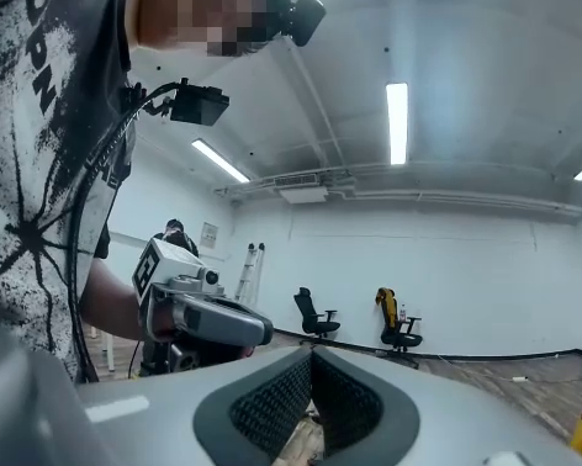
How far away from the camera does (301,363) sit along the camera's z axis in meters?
0.082

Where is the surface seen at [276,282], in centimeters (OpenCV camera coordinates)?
(-33.8, 113.0, 414.6)

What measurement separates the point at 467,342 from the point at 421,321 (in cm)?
93.2

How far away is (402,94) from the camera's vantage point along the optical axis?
5.157 feet

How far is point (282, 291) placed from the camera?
3987 millimetres

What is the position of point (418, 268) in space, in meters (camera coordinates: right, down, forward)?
(2.302, 0.592, 2.849)

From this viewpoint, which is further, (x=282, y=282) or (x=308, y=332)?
(x=282, y=282)

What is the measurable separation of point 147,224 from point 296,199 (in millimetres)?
3151

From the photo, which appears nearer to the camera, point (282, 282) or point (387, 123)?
point (387, 123)

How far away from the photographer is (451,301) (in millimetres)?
2338

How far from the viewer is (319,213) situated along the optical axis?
13.974 feet

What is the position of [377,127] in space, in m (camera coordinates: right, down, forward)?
(1.242, -1.618, 2.456)

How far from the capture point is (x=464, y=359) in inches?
73.01

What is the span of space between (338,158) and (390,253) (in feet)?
6.648

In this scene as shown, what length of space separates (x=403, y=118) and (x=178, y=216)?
450.2 centimetres

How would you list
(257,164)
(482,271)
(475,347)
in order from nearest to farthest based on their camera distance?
(475,347) < (482,271) < (257,164)

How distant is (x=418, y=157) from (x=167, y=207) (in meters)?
4.956

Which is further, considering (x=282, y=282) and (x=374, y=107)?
(x=282, y=282)

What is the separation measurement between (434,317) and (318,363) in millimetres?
3585

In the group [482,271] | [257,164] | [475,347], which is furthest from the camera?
[257,164]

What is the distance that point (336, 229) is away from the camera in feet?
12.875

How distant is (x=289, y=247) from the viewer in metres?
4.347

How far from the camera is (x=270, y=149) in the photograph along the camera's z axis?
3417mm
